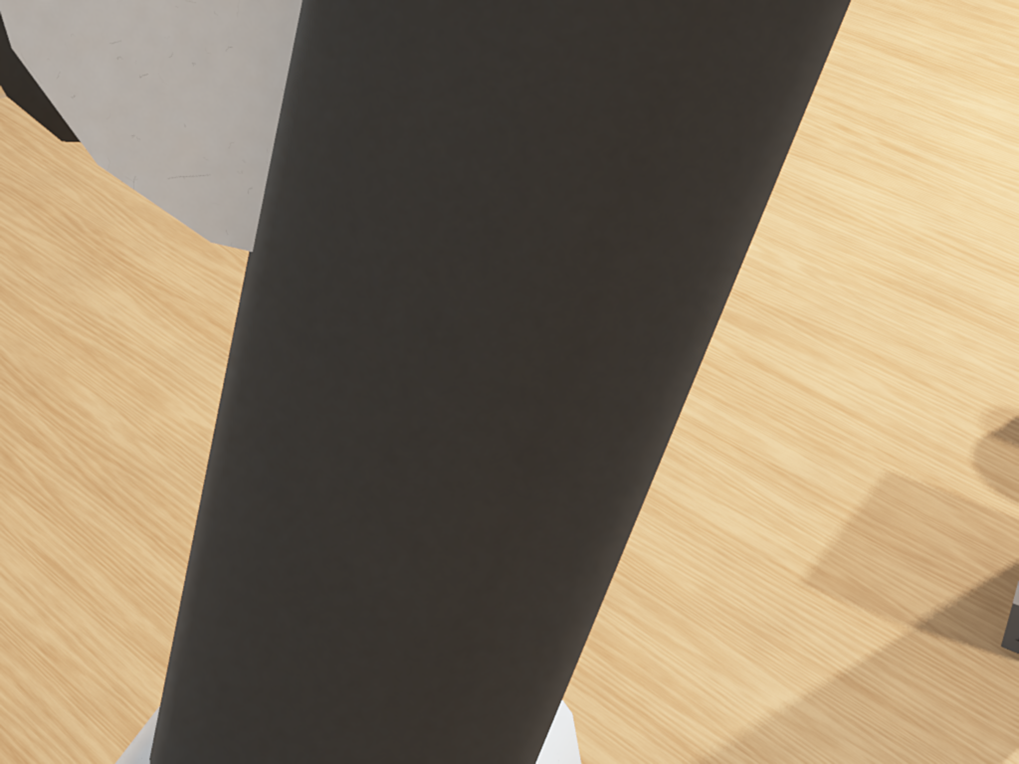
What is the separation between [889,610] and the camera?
70.0cm

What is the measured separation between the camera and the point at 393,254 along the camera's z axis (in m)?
0.231

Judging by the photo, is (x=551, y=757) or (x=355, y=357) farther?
(x=551, y=757)

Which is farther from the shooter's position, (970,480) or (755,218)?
(970,480)

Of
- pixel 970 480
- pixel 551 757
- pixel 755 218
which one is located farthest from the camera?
pixel 970 480

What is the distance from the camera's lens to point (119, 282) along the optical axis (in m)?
0.907

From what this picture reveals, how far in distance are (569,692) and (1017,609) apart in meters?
0.188

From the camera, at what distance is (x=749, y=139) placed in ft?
0.738

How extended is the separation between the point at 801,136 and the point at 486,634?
89.3 centimetres

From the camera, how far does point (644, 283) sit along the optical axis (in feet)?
0.765

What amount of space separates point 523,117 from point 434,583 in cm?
8.5

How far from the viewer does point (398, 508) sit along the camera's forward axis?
25.4cm

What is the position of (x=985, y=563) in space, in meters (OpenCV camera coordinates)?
(0.212, 0.081, 0.730)

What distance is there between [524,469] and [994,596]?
513 millimetres

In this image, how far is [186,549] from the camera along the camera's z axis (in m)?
0.712

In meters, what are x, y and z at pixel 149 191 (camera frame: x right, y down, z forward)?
(-0.059, -0.031, 0.269)

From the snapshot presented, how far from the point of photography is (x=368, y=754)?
11.36 inches

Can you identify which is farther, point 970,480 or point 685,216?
point 970,480

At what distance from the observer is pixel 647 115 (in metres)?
0.213

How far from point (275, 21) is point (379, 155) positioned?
3.5 cm

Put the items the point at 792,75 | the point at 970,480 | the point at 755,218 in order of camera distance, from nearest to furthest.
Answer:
the point at 792,75
the point at 755,218
the point at 970,480

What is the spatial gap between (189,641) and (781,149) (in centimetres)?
14.4

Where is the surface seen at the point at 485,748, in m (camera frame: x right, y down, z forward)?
(-0.004, 0.066, 0.295)
